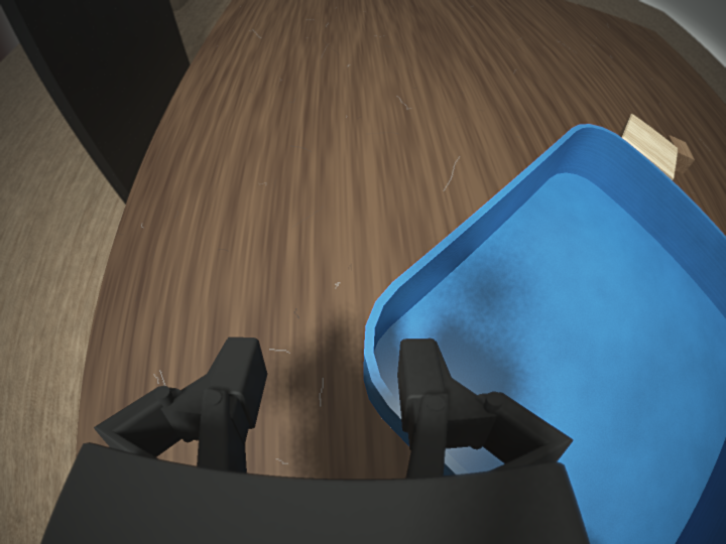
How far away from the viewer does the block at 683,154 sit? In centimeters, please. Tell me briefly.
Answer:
Looking through the camera, the block at 683,154 is about 23.8 centimeters away.
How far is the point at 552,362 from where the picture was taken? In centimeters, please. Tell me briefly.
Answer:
The point at 552,362 lies at roughly 17.4 centimeters from the camera.
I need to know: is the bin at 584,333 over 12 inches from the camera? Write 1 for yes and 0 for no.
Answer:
0
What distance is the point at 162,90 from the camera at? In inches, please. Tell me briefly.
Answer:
The range from the camera to the point at 162,90 is 47.1 inches.
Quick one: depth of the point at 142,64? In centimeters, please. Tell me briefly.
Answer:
In camera coordinates, the point at 142,64 has a depth of 101.4 centimeters.
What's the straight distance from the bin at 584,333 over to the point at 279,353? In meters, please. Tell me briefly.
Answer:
As the crow flies, the bin at 584,333 to the point at 279,353 is 0.171 meters.
